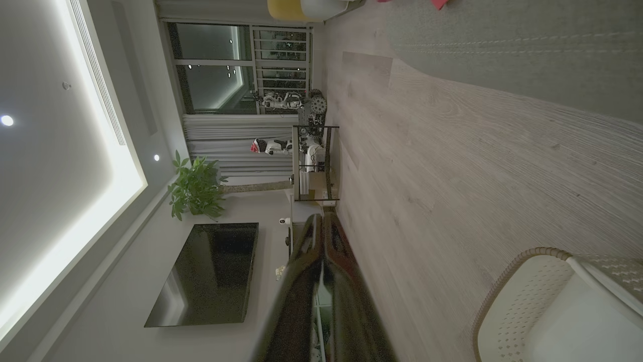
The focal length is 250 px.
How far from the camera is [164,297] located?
216.7 cm

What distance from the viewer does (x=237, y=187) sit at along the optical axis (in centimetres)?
320.3

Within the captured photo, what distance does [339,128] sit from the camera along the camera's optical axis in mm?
2479

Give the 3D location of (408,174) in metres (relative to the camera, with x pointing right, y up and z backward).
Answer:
(0.369, 0.027, -1.061)

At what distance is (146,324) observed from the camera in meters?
1.986

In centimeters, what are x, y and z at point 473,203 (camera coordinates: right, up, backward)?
(41.4, -6.0, -67.9)

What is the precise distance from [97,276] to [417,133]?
3.147 metres

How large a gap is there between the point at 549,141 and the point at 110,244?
3635 mm

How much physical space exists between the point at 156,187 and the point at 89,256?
1433mm

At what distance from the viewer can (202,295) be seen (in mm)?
2154

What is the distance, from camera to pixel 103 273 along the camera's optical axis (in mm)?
2428

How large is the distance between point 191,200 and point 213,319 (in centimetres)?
180.7

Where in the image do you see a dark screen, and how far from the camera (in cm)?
(210, 271), 237.3 cm

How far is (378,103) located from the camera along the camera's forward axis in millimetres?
1397

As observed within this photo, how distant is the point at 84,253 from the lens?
238.6 centimetres

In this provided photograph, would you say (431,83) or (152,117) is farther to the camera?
(152,117)

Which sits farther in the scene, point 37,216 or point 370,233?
point 37,216

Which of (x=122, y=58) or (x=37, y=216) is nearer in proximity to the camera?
(x=37, y=216)
